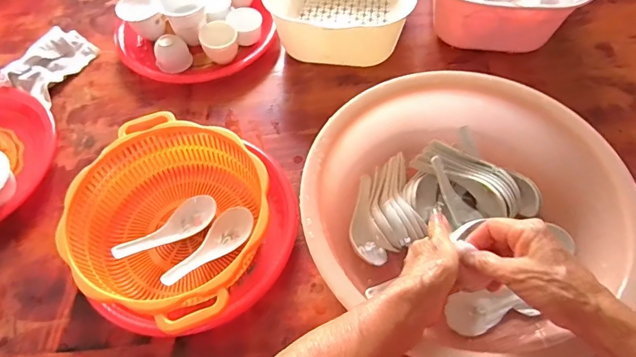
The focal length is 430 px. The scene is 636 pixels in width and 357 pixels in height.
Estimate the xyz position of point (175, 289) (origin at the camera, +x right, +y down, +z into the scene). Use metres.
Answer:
(-0.163, 0.127, 0.491)

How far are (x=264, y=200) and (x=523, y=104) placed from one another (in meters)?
0.313

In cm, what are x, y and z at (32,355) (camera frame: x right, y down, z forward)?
(-30.6, 19.1, 46.0)

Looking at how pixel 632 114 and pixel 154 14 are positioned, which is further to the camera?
pixel 154 14

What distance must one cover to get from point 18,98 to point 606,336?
0.762 meters

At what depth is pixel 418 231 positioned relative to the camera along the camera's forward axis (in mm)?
474

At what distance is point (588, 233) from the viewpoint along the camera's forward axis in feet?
1.484

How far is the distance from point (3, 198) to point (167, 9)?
1.117 feet

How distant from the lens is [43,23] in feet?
2.439

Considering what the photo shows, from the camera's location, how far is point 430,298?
35.1 cm

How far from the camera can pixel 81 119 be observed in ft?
2.068

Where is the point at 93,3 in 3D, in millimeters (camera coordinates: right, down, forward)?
(-405, -315, 771)

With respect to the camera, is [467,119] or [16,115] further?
[16,115]

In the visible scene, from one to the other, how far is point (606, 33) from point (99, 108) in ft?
2.561

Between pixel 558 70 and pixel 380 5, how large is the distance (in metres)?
0.305

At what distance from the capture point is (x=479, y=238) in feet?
1.298

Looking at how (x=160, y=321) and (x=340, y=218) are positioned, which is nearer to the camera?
(x=160, y=321)

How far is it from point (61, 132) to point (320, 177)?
0.407 metres

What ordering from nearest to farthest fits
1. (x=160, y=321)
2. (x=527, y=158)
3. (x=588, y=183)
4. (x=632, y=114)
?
(x=160, y=321), (x=588, y=183), (x=527, y=158), (x=632, y=114)

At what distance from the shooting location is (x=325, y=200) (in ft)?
1.521

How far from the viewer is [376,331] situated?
31.7cm

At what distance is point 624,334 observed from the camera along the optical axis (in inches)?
11.86

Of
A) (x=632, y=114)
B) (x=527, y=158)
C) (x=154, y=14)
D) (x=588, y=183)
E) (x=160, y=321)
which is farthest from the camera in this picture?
(x=154, y=14)
